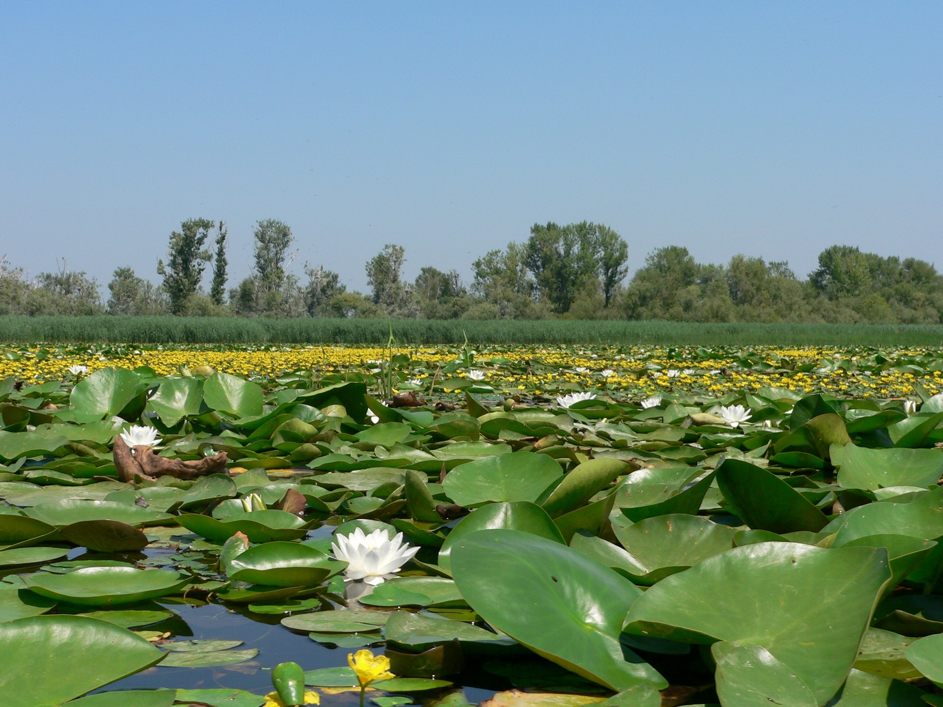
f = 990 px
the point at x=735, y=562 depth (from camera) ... 103.3 centimetres
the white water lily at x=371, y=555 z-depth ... 125.9 centimetres
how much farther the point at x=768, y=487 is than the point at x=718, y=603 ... 29.1 centimetres
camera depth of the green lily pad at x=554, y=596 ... 102.0 centimetres
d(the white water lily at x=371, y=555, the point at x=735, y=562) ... 46.1 centimetres
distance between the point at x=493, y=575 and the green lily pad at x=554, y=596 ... 6.6 centimetres
